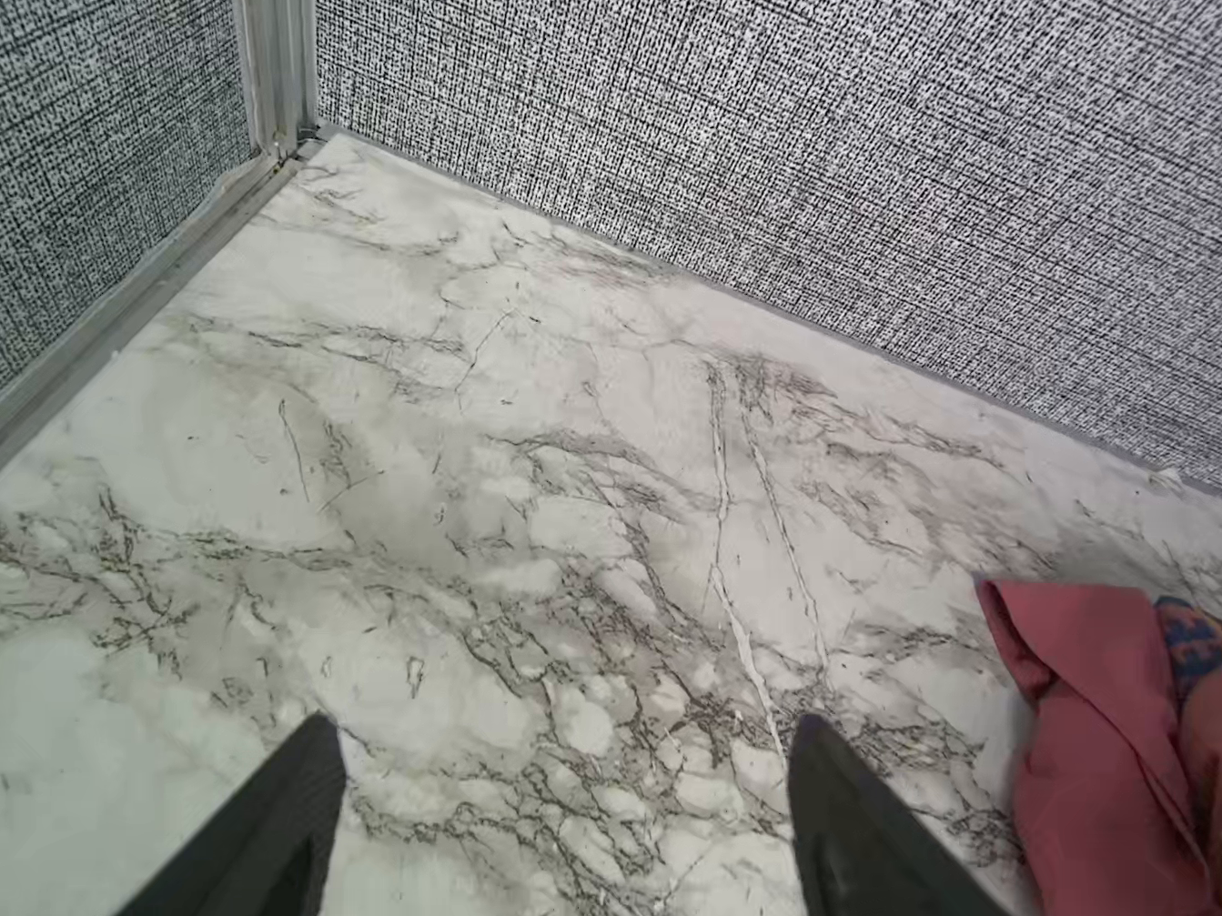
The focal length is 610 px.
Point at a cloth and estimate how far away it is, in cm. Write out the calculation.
Position in the image: (1100, 786)
Endpoints: (1020, 765), (1174, 736)
Size in pixels = sqrt((1174 - 1020)**2 + (765 - 736)**2) = 157 px
Actual size ~ 8.1 cm
Distance from the camera = focal length * actual size / size in pixels = 610 * 8.1 / 157 = 31.5 cm
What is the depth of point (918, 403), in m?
0.488
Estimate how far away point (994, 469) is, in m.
0.466
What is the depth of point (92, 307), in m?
0.397
